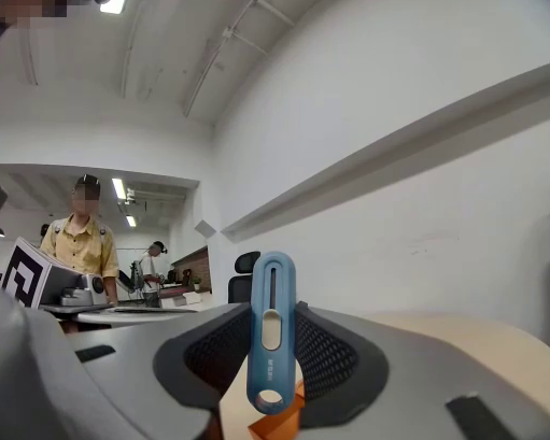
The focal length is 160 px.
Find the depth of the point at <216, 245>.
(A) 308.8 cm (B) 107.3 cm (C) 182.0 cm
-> (C) 182.0 cm
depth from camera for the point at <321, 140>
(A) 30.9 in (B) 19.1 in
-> (A) 30.9 in
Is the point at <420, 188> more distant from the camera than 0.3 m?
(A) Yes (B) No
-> (A) Yes
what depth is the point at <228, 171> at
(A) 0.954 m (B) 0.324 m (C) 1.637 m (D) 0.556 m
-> (C) 1.637 m
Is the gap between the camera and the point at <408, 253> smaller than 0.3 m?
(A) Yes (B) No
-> (B) No
